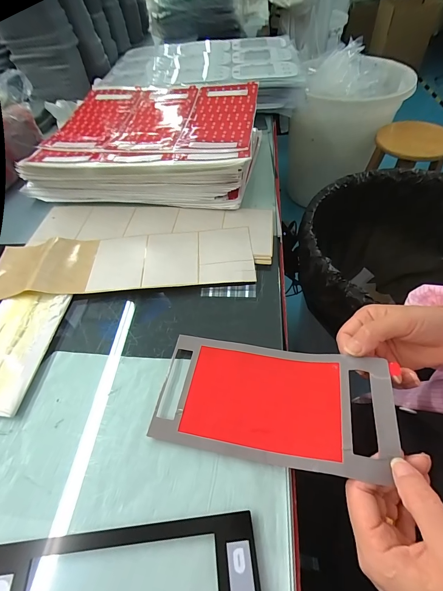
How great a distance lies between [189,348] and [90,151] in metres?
0.327

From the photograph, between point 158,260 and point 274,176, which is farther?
point 274,176

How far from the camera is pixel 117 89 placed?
54.7cm

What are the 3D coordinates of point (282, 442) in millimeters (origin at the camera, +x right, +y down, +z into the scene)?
(50, 119, 240)

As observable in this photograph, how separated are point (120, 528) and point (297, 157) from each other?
4.828 ft

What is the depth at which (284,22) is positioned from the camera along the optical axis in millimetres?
1535

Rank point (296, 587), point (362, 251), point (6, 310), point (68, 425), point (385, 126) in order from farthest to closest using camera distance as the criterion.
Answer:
point (385, 126)
point (362, 251)
point (6, 310)
point (68, 425)
point (296, 587)

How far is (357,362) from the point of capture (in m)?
0.264

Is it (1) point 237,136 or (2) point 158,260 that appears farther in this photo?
(1) point 237,136

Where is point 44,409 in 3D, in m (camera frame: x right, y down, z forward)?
(-0.169, 0.109, 0.281)

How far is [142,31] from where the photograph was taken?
1124 millimetres

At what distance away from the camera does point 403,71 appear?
1346 mm

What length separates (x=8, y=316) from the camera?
0.335 metres

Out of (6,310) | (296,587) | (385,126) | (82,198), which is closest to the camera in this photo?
(296,587)

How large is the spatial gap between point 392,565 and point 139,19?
1544 mm

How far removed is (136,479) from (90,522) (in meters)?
0.040

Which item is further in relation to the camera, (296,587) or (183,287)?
(183,287)

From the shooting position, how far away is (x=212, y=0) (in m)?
1.027

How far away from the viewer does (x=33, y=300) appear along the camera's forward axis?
1.139ft

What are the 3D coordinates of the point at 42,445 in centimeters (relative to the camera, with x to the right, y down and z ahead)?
(-15.9, 13.3, 26.2)

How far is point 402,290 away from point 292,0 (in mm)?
1479

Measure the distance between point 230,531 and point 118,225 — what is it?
0.376m

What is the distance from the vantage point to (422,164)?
1.194 m
